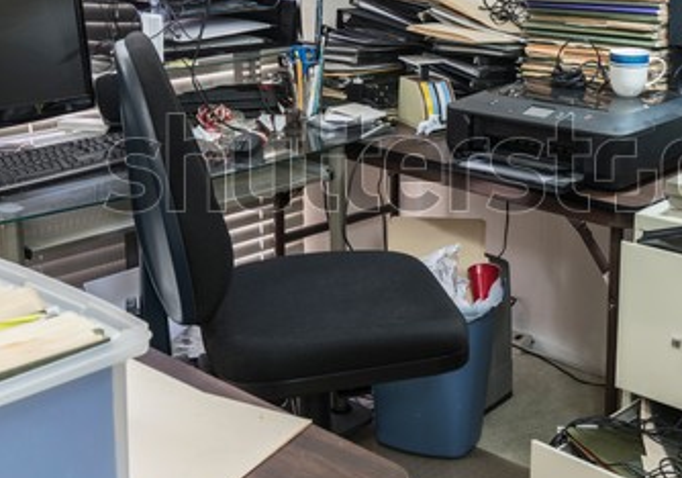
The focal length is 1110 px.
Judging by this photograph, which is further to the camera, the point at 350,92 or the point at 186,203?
the point at 350,92

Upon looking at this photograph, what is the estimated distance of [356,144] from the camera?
2.58m

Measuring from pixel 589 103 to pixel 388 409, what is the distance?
875 mm

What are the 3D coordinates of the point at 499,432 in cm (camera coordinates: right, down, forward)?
(39, 48, 276)

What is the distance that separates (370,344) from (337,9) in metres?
1.45

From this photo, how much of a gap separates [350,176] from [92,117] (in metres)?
0.72

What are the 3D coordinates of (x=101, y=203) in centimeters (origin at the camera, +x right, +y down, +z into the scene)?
(-43, -7, 205)

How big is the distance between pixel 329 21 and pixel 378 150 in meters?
0.83

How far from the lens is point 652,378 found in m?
1.96

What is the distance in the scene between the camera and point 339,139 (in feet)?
8.18

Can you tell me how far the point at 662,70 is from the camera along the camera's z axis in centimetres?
242

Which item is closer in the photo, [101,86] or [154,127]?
[154,127]

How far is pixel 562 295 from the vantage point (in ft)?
10.2

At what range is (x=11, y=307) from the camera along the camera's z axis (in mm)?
936

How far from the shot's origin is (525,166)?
88.3 inches

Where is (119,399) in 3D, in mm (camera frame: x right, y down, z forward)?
(-172, 125, 899)

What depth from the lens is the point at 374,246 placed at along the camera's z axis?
11.6 ft

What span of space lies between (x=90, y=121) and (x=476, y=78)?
0.90m

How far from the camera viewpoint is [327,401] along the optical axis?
2.21m

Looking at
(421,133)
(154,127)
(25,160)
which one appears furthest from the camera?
(421,133)

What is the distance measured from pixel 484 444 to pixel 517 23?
3.42 feet

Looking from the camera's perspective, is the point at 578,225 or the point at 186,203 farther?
the point at 578,225

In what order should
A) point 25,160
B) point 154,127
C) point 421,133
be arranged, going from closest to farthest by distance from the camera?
point 154,127, point 25,160, point 421,133
